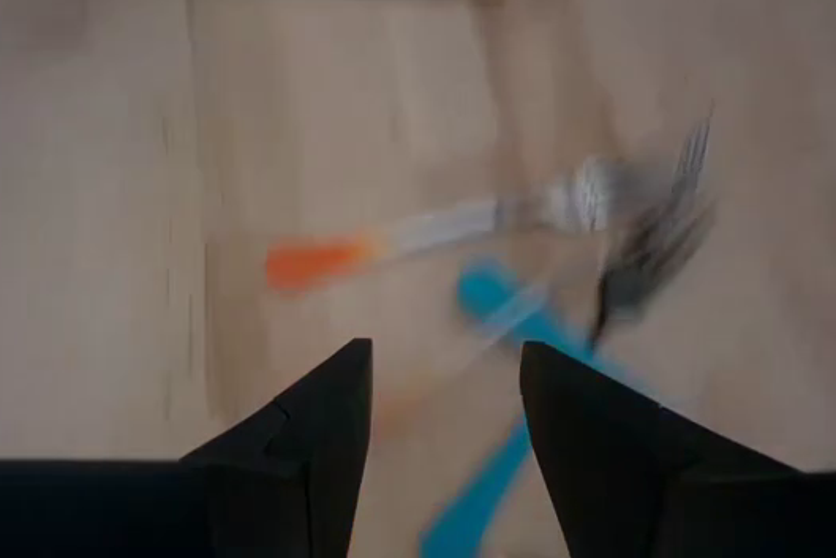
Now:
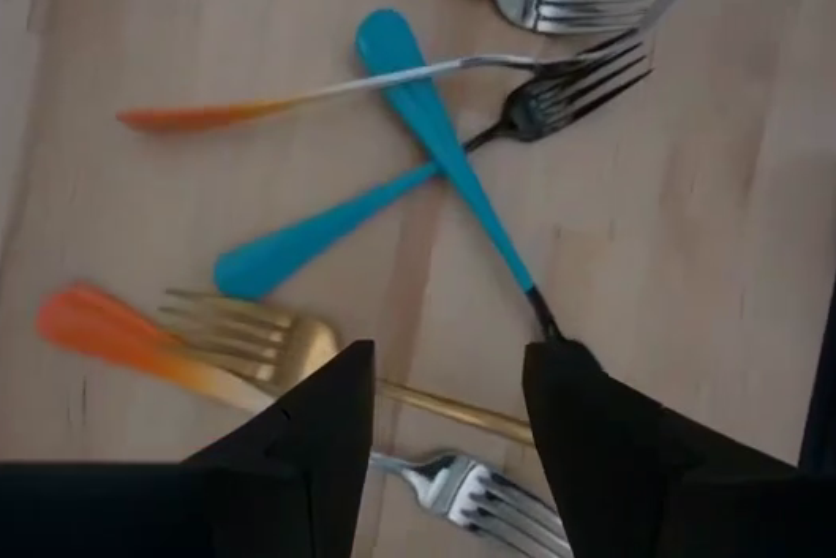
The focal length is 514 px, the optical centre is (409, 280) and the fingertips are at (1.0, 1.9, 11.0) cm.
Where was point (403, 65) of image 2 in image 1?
[499, 301]
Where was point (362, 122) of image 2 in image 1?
[490, 366]
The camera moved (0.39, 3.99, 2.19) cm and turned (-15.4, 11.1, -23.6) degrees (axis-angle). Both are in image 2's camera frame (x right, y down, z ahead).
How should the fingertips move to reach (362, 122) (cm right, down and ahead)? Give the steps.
In image 1: (490, 366)
Lens distortion: small
Without the rotation = (490, 366) rotated by (15.4, -11.1, 23.6) degrees = (379, 235)
Disparity in y = 235 - 122 = 113 px
Pixels from centre = 235 - 280 = -45 px
Depth = (focal length * move down - pixels from centre * move ahead) / disparity = (514 * 3.99 - (-45) * 2.19) / 113 = (2050.86 - (-98.55)) / 113 = 2149.41 / 113 = 19.0 cm
Right of the camera = (x - centre x) * depth / focal length = (362 - 409) * 19.0 / 514 = -1.7 cm
Down from the camera = (y - centre y) * depth / focal length = (122 - 280) * 19.0 / 514 = -5.8 cm
From the fingertips = (right, down, depth) - fingertips = (-1.7, -5.8, 19.0) - (1.0, 1.9, 11.0) = (-2.7, -7.7, 8.0) cm
Between the fingers? no
